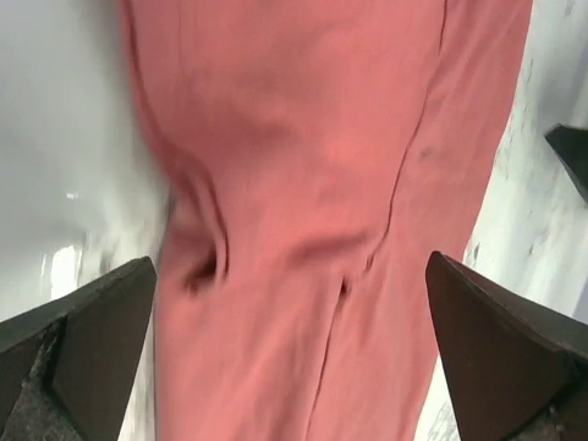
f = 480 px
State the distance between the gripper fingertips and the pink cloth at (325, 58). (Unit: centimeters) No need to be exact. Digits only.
10

